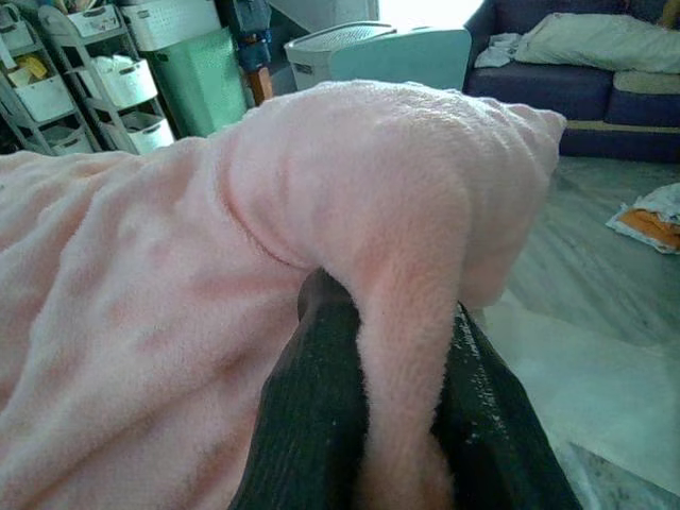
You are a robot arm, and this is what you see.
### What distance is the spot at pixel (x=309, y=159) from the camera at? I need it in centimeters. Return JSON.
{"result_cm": 8.6}

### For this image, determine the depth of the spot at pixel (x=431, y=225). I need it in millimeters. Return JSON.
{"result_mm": 65}

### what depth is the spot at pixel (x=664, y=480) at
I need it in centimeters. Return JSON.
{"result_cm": 83.4}

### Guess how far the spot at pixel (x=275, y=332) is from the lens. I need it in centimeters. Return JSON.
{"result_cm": 9.9}

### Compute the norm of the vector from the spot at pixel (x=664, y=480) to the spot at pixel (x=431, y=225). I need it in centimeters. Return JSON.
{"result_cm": 107.7}

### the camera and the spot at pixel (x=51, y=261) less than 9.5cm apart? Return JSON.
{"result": false}

